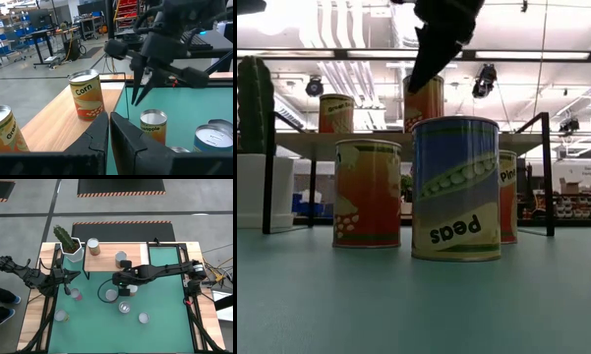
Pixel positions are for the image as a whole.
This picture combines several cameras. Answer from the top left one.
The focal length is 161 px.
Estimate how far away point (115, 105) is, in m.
0.404
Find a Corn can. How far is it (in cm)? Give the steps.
Pixel: (87, 94)
Opposite edges: (73, 98), (101, 92)
Apparent size = √((101 − 73)² + (98 − 92)²) = 29 px
Physical size ≈ 6.3 cm
Depth = focal length × physical size ÷ apparent size = 161 × 6.3 ÷ 29 = 35.0 cm
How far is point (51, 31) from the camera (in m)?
4.269
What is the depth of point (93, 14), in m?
5.565
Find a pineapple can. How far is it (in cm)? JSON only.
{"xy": [153, 124], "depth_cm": 38.6}
